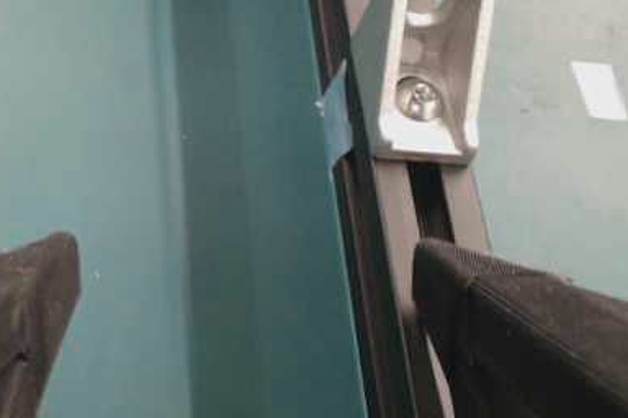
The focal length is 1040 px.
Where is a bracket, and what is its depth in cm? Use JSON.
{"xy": [429, 51], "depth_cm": 19.3}
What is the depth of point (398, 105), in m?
0.186
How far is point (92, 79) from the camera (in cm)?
22.7
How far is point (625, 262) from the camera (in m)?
0.229
